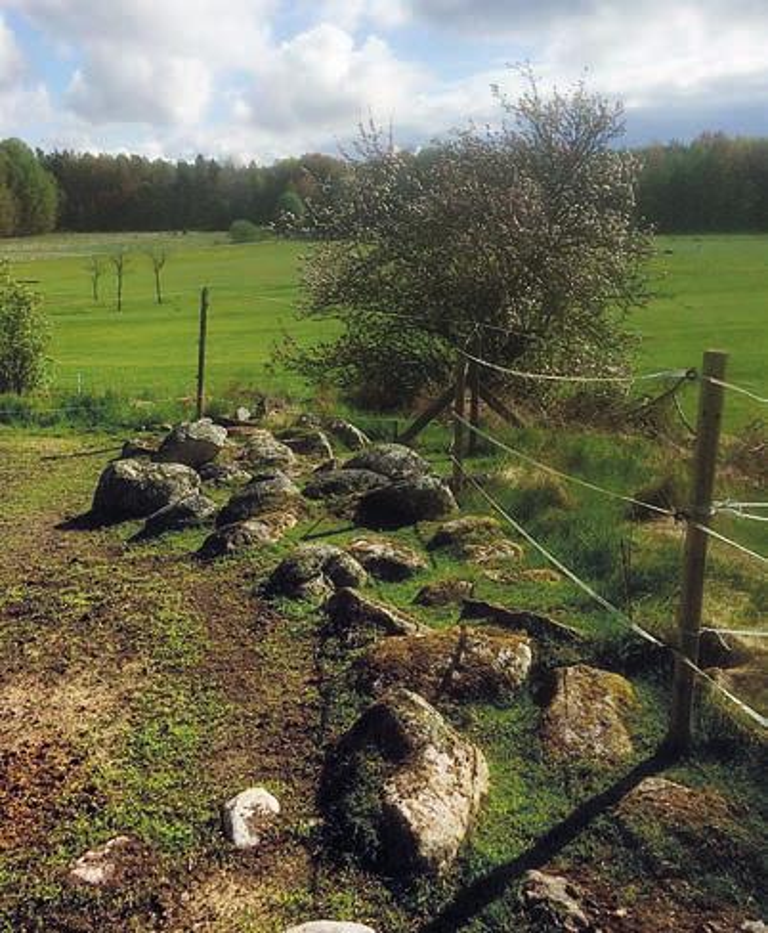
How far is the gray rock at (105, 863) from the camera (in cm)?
456.2
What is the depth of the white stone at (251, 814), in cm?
487.1
